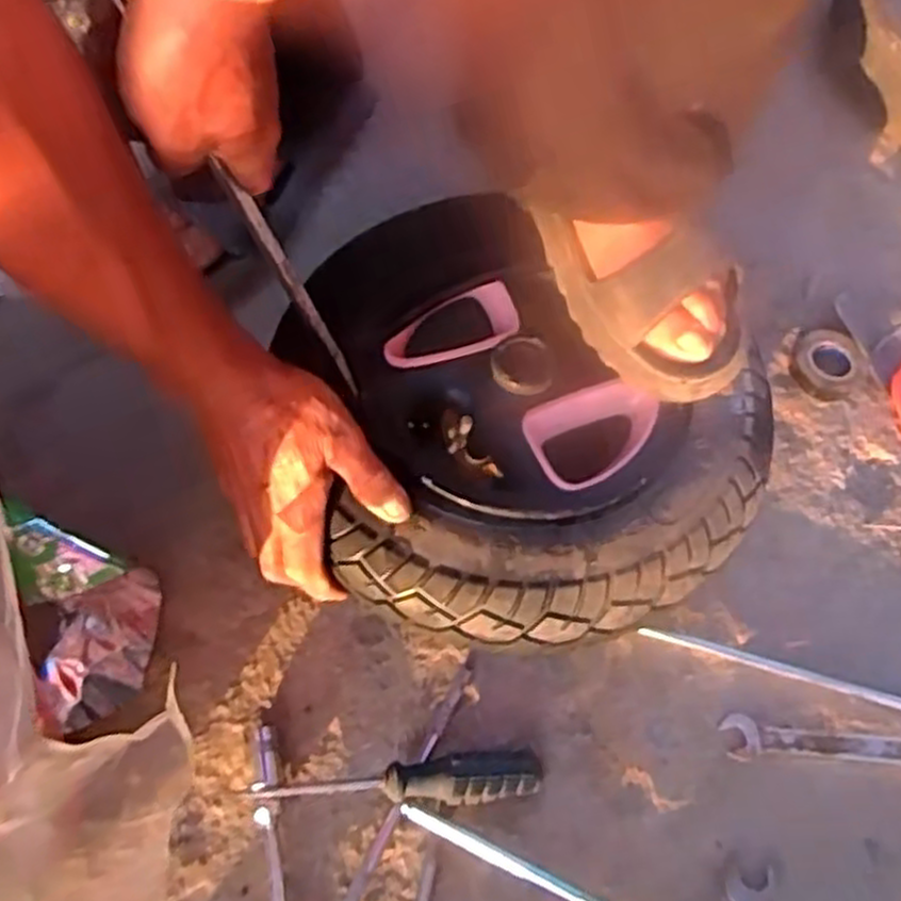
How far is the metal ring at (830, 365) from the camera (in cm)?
67.5
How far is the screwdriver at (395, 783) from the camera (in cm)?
50.7
